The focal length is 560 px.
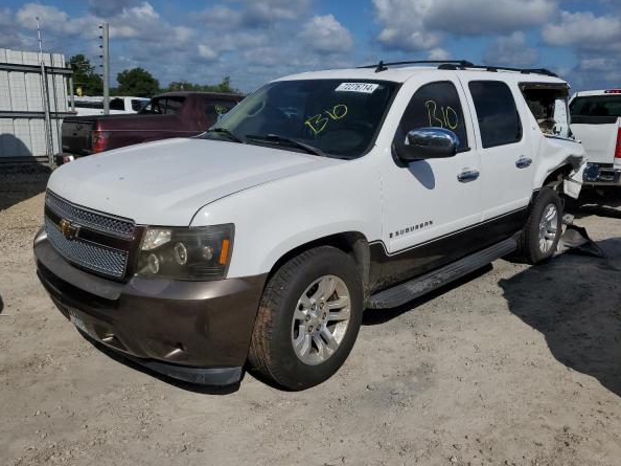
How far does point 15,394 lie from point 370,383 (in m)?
2.13

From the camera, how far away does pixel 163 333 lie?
281 cm

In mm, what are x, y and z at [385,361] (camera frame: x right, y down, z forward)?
(509, 876, 3843)

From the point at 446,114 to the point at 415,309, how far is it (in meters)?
1.61

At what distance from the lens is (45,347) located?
3.93 m

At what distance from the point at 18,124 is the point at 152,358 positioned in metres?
12.3

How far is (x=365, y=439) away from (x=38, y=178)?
10379 millimetres

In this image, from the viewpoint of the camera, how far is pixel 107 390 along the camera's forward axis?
134 inches

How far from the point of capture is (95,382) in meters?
3.48

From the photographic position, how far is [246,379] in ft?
11.8

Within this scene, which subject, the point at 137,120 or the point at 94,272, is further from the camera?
the point at 137,120

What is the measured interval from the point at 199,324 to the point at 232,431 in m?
0.68

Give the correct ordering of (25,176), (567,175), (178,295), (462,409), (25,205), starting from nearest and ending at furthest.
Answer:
(178,295)
(462,409)
(567,175)
(25,205)
(25,176)

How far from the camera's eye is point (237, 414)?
126 inches

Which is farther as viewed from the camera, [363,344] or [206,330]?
[363,344]

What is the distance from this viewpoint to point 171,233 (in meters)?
2.79

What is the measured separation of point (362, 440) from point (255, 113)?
8.65 feet

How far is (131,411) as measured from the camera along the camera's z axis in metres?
3.20

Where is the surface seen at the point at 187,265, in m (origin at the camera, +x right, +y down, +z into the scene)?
(-0.61, 0.16, 2.80)

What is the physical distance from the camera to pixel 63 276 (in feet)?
10.5

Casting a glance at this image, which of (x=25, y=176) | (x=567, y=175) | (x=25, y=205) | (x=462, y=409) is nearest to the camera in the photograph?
(x=462, y=409)

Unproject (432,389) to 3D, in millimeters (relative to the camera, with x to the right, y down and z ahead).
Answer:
(757, 968, 3504)

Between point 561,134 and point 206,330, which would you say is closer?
point 206,330
